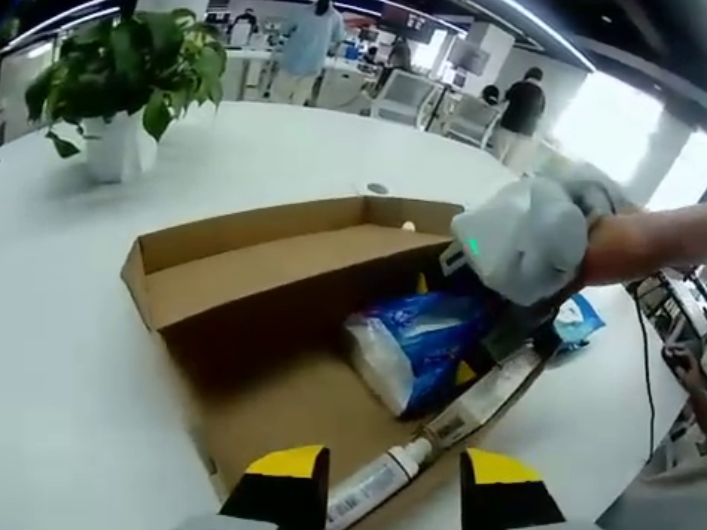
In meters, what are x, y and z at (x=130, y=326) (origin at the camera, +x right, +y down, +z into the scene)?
(-0.216, 0.049, 0.240)

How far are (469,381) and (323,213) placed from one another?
10.13 inches

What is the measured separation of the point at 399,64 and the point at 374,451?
2819 mm

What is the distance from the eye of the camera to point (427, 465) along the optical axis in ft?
0.637

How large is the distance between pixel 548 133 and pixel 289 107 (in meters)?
4.532

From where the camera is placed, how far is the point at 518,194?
0.531ft

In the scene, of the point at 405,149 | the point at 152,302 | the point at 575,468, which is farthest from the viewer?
the point at 405,149

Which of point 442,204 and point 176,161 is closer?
point 442,204

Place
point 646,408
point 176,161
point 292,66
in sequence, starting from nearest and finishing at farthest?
point 646,408, point 176,161, point 292,66

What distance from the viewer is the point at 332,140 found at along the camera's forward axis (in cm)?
71.8

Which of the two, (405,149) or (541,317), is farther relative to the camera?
(405,149)

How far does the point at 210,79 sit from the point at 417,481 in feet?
1.949

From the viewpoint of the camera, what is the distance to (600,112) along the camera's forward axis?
311.8 centimetres

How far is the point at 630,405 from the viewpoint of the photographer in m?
0.301

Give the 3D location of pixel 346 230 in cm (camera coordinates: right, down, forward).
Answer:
(-1.0, -4.4, 39.0)

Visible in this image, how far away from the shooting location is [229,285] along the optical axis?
0.698ft

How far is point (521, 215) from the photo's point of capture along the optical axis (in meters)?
0.154

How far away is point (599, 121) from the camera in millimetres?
3164

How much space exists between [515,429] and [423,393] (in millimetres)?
122

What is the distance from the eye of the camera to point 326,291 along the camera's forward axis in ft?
0.776

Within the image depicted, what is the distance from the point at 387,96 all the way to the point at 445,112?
102.7cm

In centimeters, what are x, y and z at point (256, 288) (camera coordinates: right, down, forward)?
(-6.4, 1.4, 20.1)

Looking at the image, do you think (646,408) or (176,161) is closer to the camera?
(646,408)
